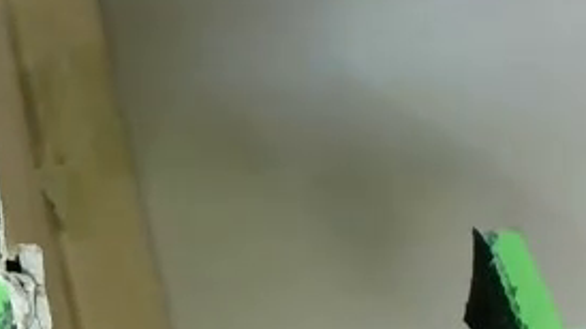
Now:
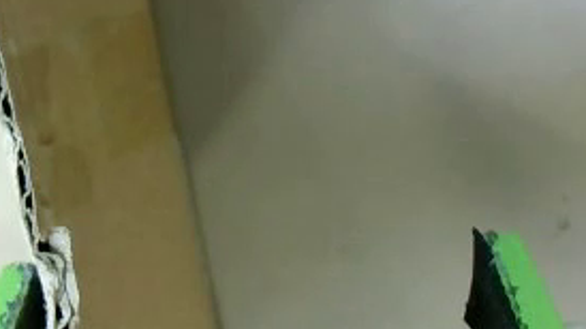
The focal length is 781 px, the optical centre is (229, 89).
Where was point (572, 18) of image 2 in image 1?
[514, 42]
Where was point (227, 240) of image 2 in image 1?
[184, 279]
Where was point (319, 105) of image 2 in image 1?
[278, 137]
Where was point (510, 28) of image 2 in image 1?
[458, 55]
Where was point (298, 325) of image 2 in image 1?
out of view
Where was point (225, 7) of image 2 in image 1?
[181, 43]
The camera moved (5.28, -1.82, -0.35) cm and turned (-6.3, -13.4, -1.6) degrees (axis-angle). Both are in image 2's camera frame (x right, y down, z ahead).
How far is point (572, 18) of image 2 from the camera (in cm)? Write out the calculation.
Same point in image 1: (514, 42)
Lens distortion: too large to triangulate
Depth: about 24.8 cm
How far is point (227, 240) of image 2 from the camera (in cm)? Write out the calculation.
Same point in image 1: (184, 279)
Lens distortion: small
Corrected for the turn = (184, 279) rotated by (6.3, 13.4, 1.6) degrees = (363, 193)
Shift in x = 363 - 227 = 136 px
Pixels from centre = 363 - 229 = 134 px
Depth = (focal length * move right - pixels from centre * move ahead) / shift = (781 * 5.28 - 134 * (-0.35)) / 136 = (4123.68 - (-46.9)) / 136 = 4170.58 / 136 = 30.7 cm
